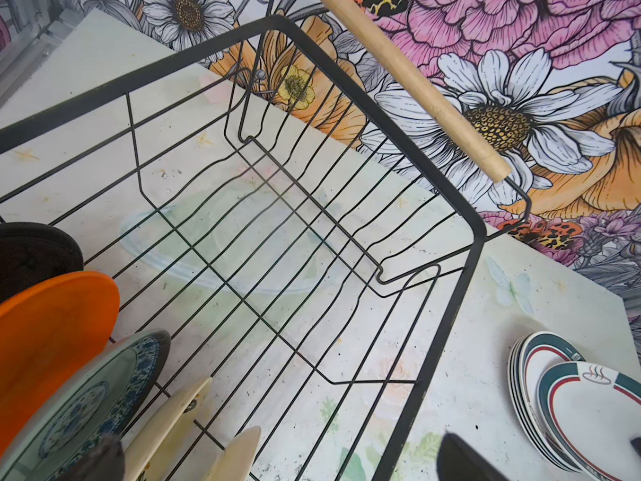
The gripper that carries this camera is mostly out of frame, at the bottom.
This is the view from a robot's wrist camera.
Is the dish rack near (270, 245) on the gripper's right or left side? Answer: Left
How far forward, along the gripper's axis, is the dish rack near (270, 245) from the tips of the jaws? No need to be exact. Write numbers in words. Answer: Thirty-two centimetres
